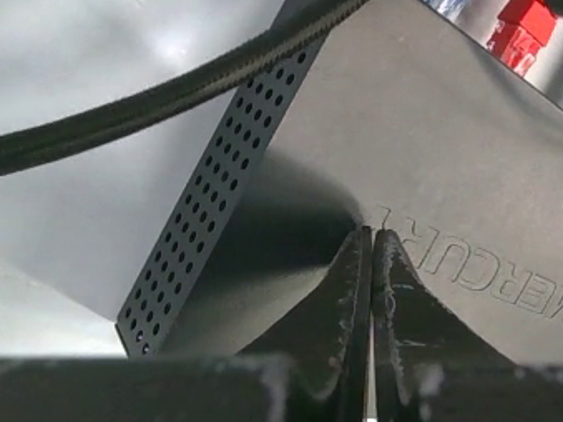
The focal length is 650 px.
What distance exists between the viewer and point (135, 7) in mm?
139

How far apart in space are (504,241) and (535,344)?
4.7 centimetres

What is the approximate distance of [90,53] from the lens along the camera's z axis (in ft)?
0.46

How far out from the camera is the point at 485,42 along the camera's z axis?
180 mm

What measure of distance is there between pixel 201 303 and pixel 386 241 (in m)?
0.04

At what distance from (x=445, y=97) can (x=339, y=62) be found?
32mm

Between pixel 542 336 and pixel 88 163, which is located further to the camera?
pixel 542 336

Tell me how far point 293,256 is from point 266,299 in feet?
0.04

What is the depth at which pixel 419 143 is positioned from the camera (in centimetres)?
15.5

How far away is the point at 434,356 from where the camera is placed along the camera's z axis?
0.08 metres

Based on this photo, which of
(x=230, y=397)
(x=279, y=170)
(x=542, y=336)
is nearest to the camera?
(x=230, y=397)

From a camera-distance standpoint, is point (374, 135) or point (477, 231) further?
point (477, 231)

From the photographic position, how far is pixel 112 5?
137 mm

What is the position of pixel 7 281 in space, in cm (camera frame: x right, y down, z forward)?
(-5.9, 1.5, 15.2)

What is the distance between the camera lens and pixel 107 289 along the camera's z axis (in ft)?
0.53

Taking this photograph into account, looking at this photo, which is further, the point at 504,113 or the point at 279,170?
the point at 504,113

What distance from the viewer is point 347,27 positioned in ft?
0.44

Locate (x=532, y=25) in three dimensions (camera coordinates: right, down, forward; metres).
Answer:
(0.067, -0.050, 0.164)

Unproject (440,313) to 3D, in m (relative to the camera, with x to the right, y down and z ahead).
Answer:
(0.024, 0.015, 0.096)

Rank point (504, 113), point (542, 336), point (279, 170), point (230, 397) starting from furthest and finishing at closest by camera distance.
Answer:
point (542, 336) → point (504, 113) → point (279, 170) → point (230, 397)

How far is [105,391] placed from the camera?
36 millimetres

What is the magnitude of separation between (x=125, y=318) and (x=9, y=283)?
2.6 cm

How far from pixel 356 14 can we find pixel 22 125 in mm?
72
